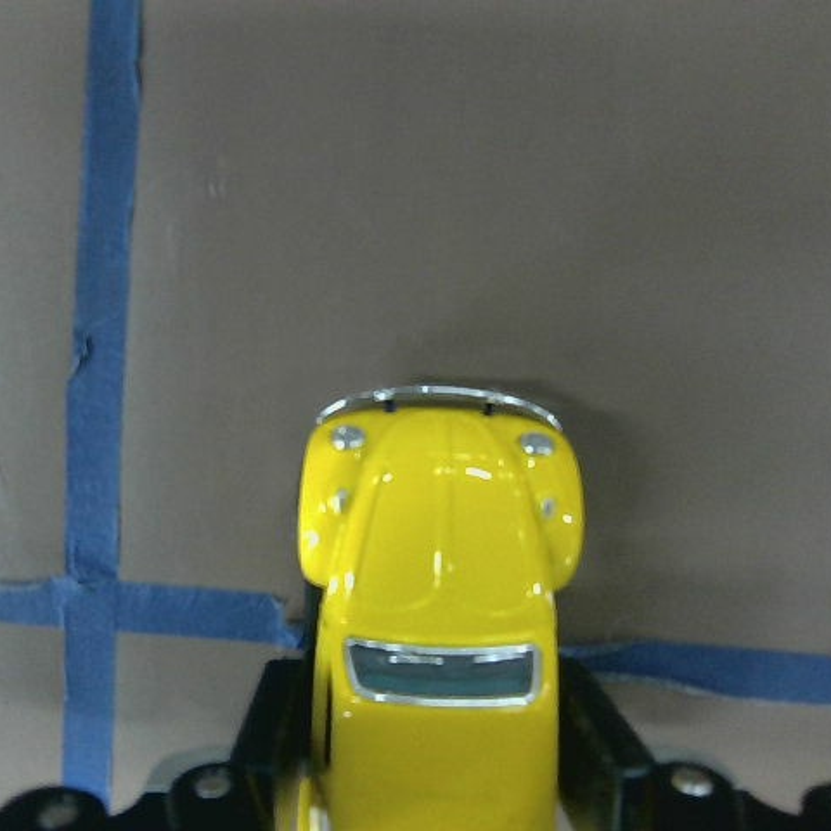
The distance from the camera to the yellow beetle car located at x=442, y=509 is 13 centimeters.
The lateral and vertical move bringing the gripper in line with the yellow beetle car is 0 centimeters right and 5 centimeters up.
